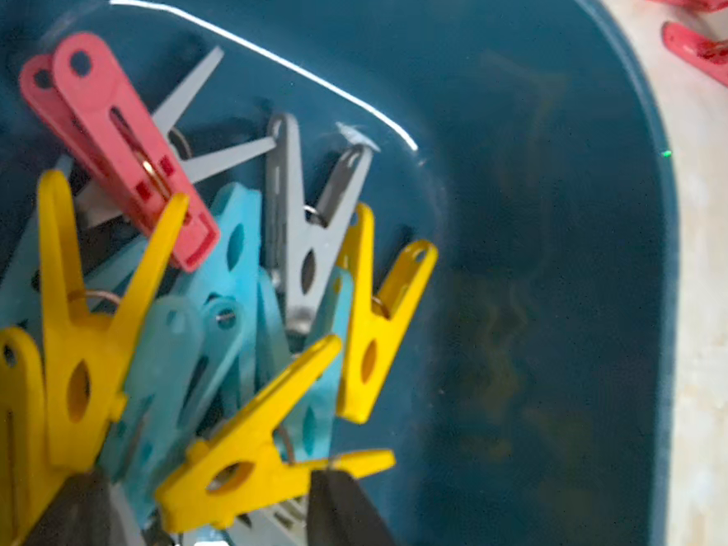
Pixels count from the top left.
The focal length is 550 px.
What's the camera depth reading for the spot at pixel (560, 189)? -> Estimated at 16.8 cm.
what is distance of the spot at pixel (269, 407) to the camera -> About 12.8 cm.
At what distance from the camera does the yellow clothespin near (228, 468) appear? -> The camera is 12.5 cm from the yellow clothespin near (228, 468).
